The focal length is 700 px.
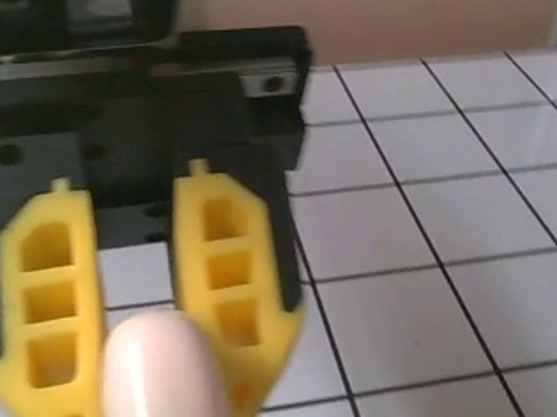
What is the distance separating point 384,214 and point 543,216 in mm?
132

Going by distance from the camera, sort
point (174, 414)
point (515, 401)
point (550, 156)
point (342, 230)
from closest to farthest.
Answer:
point (174, 414) → point (515, 401) → point (342, 230) → point (550, 156)

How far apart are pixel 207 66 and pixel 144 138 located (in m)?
0.024

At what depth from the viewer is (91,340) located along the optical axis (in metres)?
0.143

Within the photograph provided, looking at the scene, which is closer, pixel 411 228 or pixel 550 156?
pixel 411 228

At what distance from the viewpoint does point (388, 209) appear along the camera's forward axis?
1.897 feet

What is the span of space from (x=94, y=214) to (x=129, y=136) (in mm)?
31

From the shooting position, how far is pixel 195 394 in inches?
4.80

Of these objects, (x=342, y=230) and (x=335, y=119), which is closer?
(x=342, y=230)

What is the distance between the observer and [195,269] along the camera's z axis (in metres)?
0.152

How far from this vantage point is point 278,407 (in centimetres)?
43.2

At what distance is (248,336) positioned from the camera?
0.156 metres

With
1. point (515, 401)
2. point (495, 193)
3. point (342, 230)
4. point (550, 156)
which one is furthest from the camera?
point (550, 156)

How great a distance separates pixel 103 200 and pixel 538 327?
1.267 ft

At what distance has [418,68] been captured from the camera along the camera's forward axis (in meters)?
0.763

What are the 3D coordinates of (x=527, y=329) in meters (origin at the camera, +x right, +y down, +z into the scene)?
(0.172, 0.084, 0.485)

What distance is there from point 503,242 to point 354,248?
118mm

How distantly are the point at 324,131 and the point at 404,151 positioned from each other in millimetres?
77

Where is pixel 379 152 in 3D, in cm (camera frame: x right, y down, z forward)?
(9.2, -5.1, 64.0)

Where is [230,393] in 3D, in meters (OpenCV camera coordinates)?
(-0.010, 0.039, 0.147)

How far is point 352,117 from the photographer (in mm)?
682

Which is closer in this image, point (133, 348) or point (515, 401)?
point (133, 348)

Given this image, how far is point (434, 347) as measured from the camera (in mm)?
472
